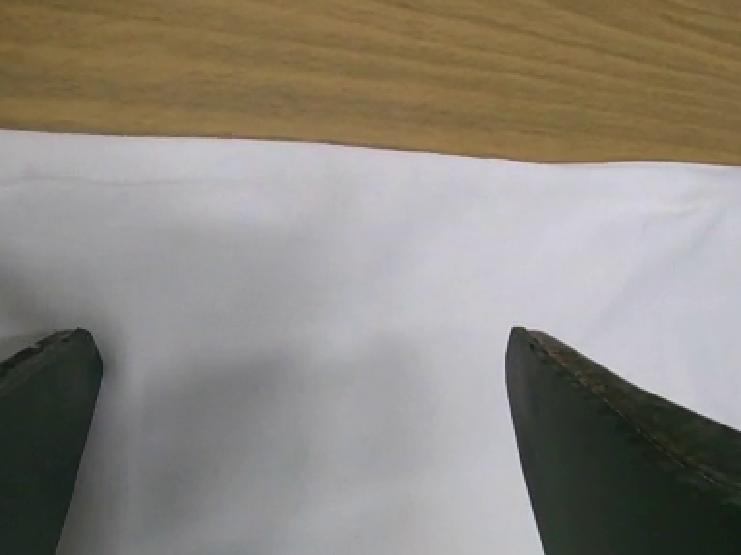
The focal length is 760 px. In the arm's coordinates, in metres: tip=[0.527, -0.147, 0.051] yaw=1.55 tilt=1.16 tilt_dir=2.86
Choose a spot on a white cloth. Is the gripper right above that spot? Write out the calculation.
White cloth: at (300, 532)
Going straight down, the gripper lands at: (245, 354)
Offset right in the image: about 0.016 m
Offset up in the image: about -0.040 m
Image right, in the arm's axes = (cos(yaw), sin(yaw)) = (cos(1.55), sin(1.55)) = (0.021, 1.000)
Image up, in the arm's axes = (-sin(yaw), cos(yaw)) = (-1.000, 0.021)
Move = offset right * image right + offset up * image up = 0.016 * (0.021, 1.000) + (-0.040) * (-1.000, 0.021) = (0.040, 0.015) m
Target = tip + move = (0.527, -0.147) + (0.040, 0.015) = (0.567, -0.132) m
Length of the move = sqrt(0.040^2 + 0.015^2) = 0.043 m
Lined up (within 0.02 m)? 0.043 >= 0.02, so no
